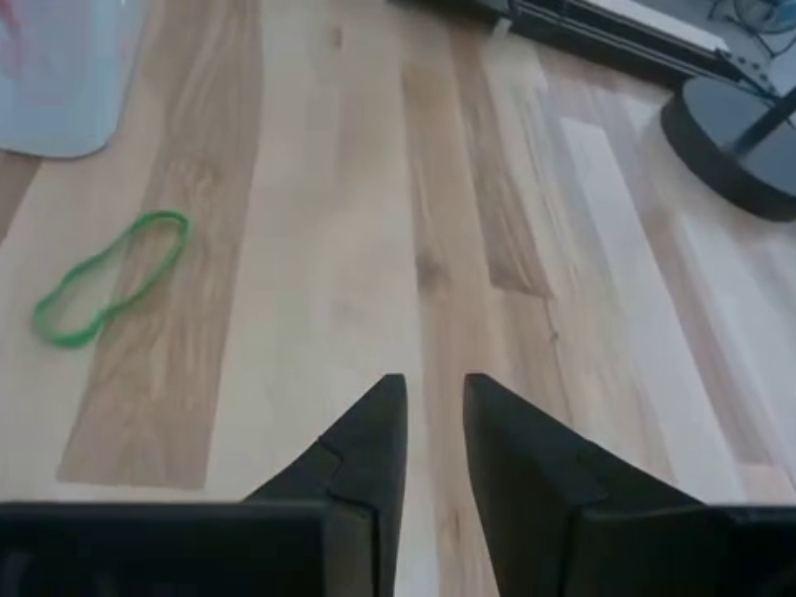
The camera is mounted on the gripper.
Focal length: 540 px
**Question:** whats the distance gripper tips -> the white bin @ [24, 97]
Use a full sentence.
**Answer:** Right now, the white bin @ [24, 97] is 0.206 m from the gripper tips.

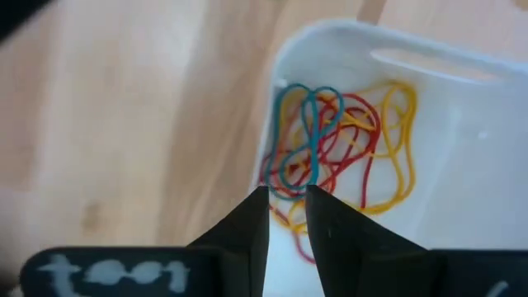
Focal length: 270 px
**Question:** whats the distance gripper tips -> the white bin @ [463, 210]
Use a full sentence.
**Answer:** Right now, the white bin @ [463, 210] is 0.159 m from the gripper tips.

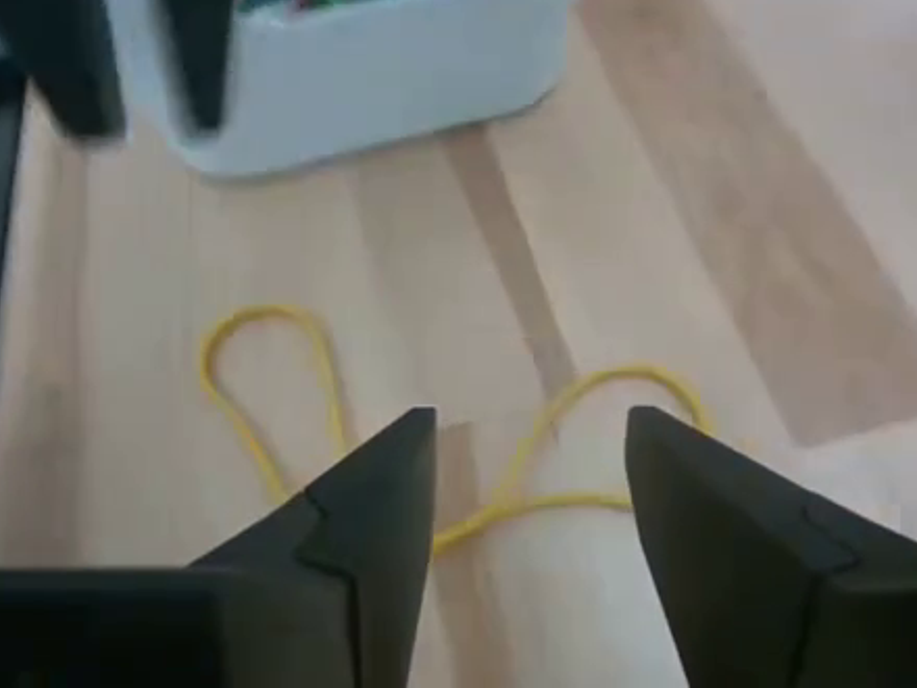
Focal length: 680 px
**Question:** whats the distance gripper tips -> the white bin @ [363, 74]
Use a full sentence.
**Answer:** Right now, the white bin @ [363, 74] is 0.126 m from the gripper tips.

